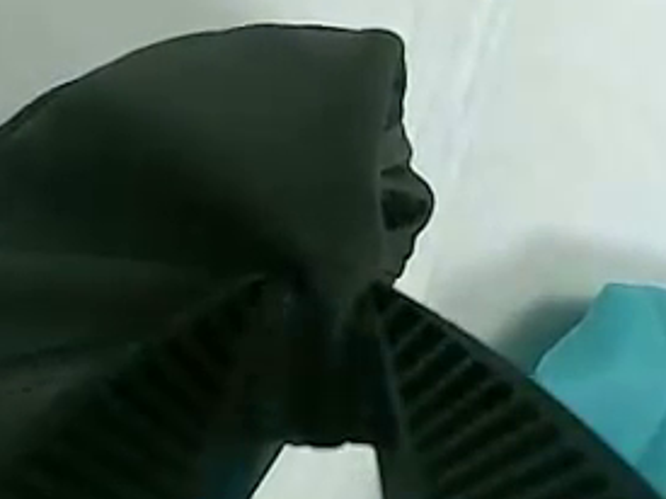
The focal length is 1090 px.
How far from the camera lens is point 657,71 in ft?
0.867

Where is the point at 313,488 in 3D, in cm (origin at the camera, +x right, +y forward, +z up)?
(-0.4, 25.3, -5.3)

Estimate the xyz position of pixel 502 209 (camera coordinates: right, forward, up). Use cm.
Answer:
(4.0, 25.8, 0.9)

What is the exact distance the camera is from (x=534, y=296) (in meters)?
0.260

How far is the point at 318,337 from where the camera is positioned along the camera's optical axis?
132 mm

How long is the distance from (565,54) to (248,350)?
16.7 centimetres

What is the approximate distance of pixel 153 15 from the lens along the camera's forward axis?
24.4cm

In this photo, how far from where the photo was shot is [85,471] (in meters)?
0.099

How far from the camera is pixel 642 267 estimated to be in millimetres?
265

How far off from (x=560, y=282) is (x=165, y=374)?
0.165 metres

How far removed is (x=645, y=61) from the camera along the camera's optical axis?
10.37 inches

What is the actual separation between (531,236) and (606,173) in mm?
25

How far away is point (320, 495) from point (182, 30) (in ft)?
0.359

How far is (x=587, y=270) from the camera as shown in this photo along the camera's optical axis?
10.31 inches

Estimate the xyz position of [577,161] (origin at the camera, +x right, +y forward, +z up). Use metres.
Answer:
(0.059, 0.261, 0.021)

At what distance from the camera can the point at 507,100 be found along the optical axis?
0.258 m

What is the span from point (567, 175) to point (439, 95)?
1.45 inches
